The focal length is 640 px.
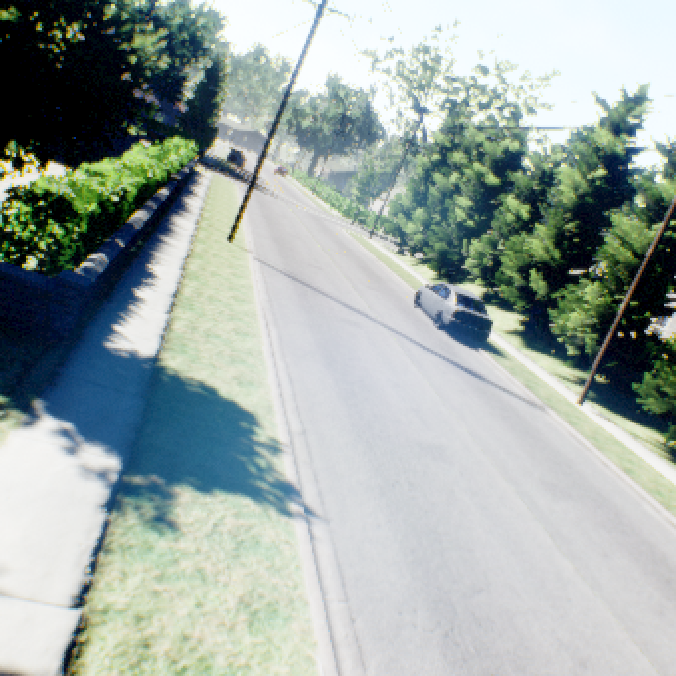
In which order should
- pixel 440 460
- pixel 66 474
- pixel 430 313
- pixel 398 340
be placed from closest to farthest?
pixel 66 474
pixel 440 460
pixel 398 340
pixel 430 313

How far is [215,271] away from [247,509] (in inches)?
451

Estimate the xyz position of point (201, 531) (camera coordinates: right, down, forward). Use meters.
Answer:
(-1.33, 1.90, 6.70)

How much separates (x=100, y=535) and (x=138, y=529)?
1.21 ft

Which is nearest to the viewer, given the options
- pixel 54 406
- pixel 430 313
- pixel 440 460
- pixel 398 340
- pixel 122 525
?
pixel 122 525

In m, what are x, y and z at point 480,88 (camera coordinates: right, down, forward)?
(14.62, -25.59, 61.91)

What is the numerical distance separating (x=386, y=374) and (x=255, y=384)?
5.00 m

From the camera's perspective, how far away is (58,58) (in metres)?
9.23

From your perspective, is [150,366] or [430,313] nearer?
[150,366]

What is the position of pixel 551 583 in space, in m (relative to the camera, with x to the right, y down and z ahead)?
(2.91, 3.27, 8.79)

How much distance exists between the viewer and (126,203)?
55.4 ft

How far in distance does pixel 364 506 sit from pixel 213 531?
8.54 feet

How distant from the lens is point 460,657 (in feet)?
21.8

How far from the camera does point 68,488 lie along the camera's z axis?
6538 mm

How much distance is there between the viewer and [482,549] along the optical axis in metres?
8.92

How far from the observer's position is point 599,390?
81.5 feet

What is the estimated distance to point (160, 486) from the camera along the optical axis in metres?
7.16

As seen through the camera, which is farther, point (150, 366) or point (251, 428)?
point (150, 366)

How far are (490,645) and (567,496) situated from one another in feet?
19.9

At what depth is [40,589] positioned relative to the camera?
5.27 m

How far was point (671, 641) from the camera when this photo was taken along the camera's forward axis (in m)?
8.59

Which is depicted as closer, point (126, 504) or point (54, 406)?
point (126, 504)

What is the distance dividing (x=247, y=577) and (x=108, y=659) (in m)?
1.61
